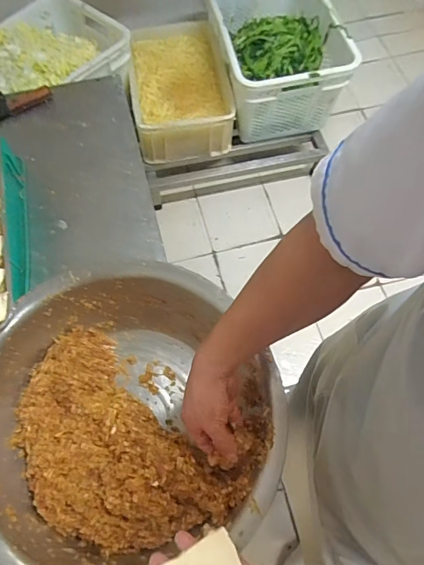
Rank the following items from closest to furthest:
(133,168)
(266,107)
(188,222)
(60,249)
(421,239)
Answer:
(421,239) < (60,249) < (133,168) < (266,107) < (188,222)

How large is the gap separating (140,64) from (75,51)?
0.847 feet

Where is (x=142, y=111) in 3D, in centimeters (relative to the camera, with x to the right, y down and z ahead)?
(-27.3, -65.9, 158.5)

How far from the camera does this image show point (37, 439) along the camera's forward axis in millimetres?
628

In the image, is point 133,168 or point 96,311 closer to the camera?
point 96,311

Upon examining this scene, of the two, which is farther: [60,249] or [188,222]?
[188,222]

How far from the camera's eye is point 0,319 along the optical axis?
603 millimetres

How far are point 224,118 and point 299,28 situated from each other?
51.7 centimetres

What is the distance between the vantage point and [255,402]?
24.64 inches

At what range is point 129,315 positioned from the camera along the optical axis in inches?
29.41

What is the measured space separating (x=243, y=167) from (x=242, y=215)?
205 mm

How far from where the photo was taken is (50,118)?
3.300 ft

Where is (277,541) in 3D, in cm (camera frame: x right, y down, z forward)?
(19.9, 80.8, 127.8)

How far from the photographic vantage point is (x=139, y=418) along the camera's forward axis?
2.118 ft

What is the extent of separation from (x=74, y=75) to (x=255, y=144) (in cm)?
76.4

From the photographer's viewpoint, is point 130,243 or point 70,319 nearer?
point 70,319

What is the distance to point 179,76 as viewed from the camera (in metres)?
1.71

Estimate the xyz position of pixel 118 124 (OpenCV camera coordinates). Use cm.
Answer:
(-23.5, -39.5, 102.2)

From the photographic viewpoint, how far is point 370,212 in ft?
1.06

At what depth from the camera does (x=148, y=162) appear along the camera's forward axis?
1671mm

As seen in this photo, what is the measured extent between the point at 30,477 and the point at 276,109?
147.1 centimetres

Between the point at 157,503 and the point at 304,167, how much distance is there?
5.158 feet

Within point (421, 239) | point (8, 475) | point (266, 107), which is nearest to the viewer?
point (421, 239)
